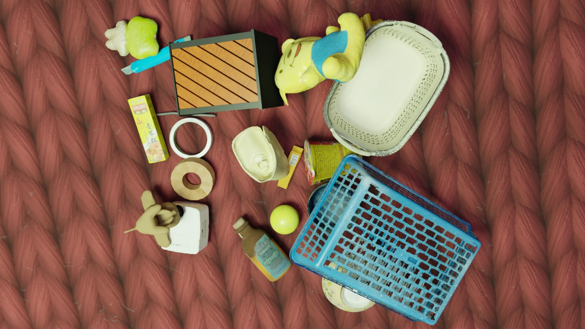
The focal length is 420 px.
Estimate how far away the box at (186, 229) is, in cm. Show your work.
Edges: (185, 201), (185, 253)
Actual span ≈ 12.0 cm
Span in the image = 253 − 201 = 52 px
Depth = focal length × actual span ÷ span in the image = 420 × 12.0 ÷ 52 = 96.9 cm
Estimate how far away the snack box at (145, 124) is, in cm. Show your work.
Edges: (137, 96), (159, 162)
Actual span ≈ 15.2 cm
Span in the image = √((159 − 137)² + (162 − 96)²) = 70 px
Depth = focal length × actual span ÷ span in the image = 420 × 15.2 ÷ 70 = 91.2 cm
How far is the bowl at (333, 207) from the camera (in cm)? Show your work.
Edges: (341, 183), (316, 223)
Actual span ≈ 10.5 cm
Span in the image = √((341 − 316)² + (223 − 183)²) = 47 px
Depth = focal length × actual span ÷ span in the image = 420 × 10.5 ÷ 47 = 93.8 cm
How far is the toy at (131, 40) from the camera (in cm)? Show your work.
Edges: (104, 34), (157, 34)
Actual span ≈ 11.3 cm
Span in the image = 157 − 104 = 53 px
Depth = focal length × actual span ÷ span in the image = 420 × 11.3 ÷ 53 = 89.5 cm
